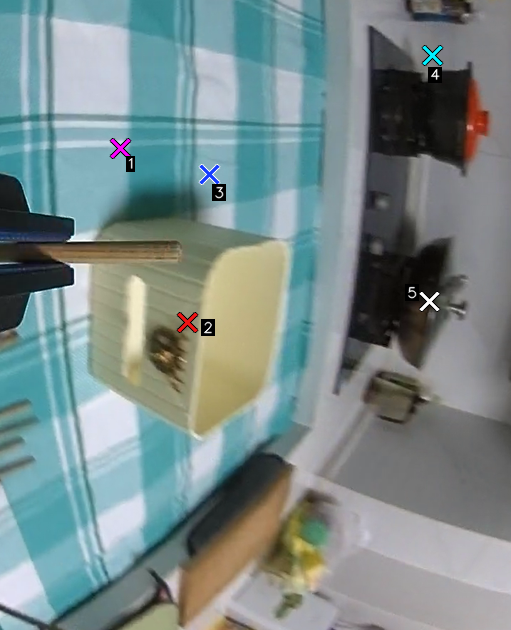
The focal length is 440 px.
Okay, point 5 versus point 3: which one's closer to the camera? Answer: point 3
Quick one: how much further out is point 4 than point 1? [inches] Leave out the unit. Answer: 25.3
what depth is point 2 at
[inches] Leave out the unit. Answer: 12.3
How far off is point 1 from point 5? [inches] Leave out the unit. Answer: 28.0
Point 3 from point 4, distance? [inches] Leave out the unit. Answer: 36.7
